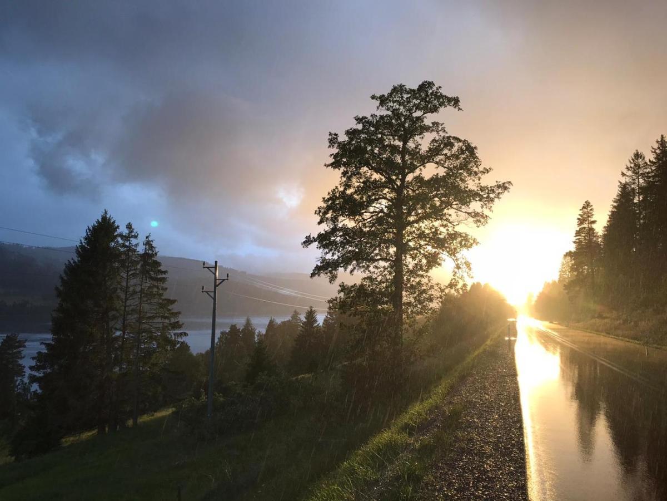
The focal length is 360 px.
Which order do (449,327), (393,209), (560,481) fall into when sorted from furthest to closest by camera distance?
(449,327) → (393,209) → (560,481)

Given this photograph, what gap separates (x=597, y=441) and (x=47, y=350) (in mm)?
37172

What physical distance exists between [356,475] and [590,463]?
4.49 m

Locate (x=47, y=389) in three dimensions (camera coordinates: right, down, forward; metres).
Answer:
(-23.42, 11.36, 29.14)

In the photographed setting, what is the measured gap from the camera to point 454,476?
6145 mm

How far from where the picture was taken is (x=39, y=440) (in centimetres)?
2959

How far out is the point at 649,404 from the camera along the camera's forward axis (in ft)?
35.0

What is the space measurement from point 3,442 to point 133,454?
4642 centimetres

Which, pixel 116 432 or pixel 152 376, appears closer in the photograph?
pixel 116 432

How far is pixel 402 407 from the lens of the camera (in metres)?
12.0

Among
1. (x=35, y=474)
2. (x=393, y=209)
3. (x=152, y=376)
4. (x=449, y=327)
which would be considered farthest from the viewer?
(x=449, y=327)

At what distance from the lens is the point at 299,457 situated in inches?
437

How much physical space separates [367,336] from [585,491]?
9397mm

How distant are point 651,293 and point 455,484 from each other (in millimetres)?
46202

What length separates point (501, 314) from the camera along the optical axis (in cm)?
7381

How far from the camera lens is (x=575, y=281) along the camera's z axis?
6850cm

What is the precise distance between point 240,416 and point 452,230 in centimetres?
1557

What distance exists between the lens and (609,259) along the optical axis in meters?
52.0

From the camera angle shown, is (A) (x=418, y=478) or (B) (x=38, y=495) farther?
(B) (x=38, y=495)

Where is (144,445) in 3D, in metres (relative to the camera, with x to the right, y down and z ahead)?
(-12.57, 12.90, 23.62)

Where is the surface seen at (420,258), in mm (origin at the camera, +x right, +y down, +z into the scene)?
(3831, 355, 15672)

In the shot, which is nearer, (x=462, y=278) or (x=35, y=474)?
(x=462, y=278)

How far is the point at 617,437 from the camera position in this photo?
321 inches
